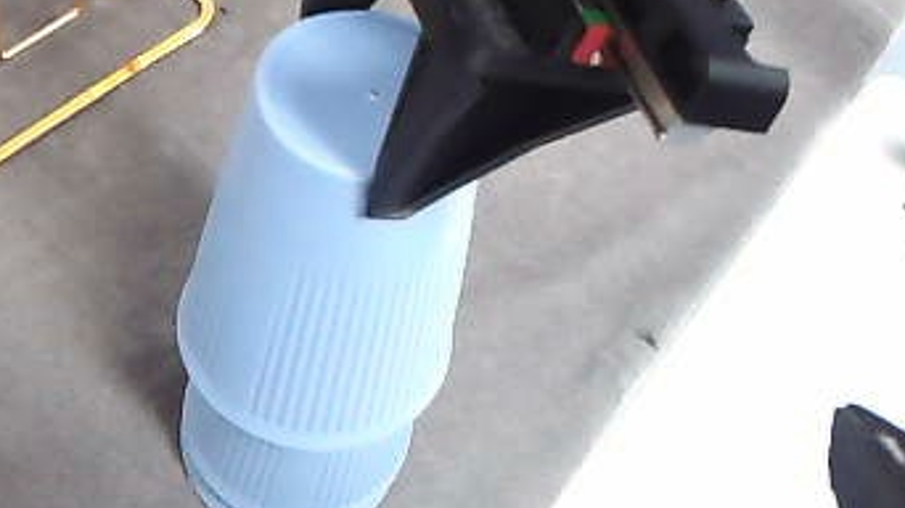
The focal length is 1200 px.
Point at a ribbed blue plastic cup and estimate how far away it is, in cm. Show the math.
Pixel: (313, 316)
Edges: (202, 239), (453, 316)
Apparent size = √((453 − 202)² + (316 − 239)²) = 263 px
Real size ≈ 7.4 cm
Distance from the camera = focal length × real size / apparent size = 1200 × 7.4 / 263 = 33.8 cm
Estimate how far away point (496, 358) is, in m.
0.496
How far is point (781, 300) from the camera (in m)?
0.542
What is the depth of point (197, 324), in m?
0.355
